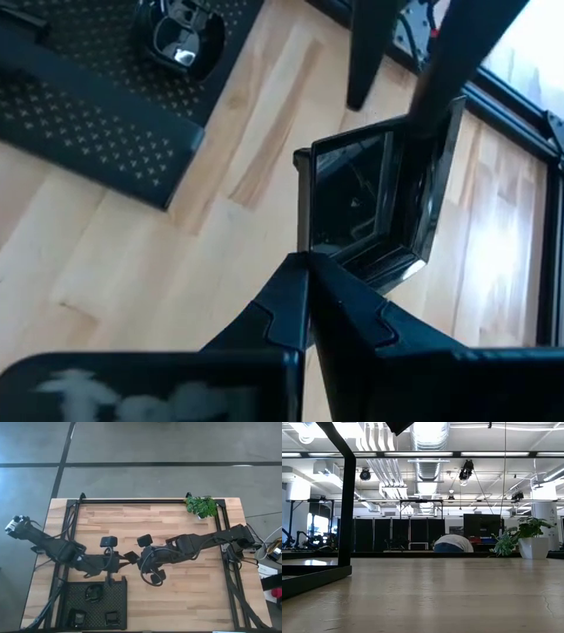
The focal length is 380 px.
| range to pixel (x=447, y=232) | 47.6 cm |
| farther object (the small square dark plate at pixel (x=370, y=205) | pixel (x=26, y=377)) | The small square dark plate at pixel (x=370, y=205) |
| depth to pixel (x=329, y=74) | 46.2 cm |
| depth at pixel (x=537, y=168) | 58.2 cm |
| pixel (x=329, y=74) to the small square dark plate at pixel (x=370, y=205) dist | 37.5 cm |
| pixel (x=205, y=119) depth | 38.0 cm |
